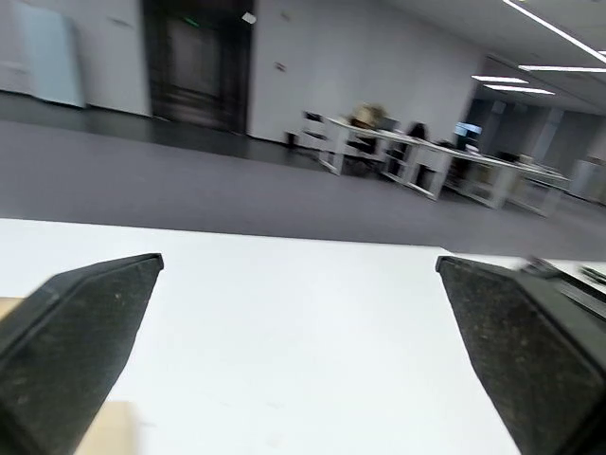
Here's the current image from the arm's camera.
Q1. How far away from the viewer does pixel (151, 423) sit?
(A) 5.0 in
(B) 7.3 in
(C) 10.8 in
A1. B

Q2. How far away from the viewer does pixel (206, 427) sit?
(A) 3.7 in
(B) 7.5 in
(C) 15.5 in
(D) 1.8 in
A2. B

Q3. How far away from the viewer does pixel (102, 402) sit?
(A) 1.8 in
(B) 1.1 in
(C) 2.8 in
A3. C

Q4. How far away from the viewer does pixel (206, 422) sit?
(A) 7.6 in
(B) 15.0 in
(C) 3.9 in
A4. A

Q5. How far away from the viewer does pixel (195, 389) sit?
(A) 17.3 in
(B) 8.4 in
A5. B

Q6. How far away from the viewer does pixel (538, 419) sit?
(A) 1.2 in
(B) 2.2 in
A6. B

